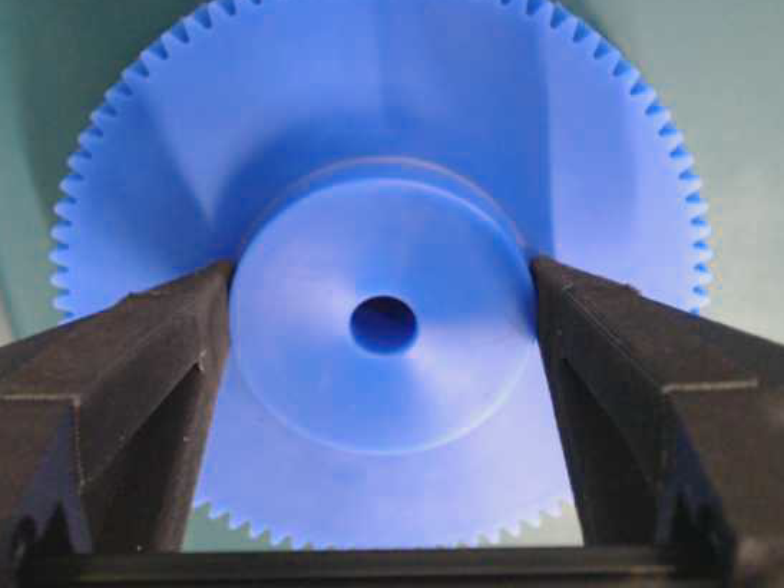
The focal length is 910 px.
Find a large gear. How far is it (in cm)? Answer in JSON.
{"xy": [374, 136], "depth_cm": 16.1}
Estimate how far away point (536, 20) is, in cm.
15.5
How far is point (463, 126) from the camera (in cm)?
16.1
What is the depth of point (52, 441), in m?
0.091
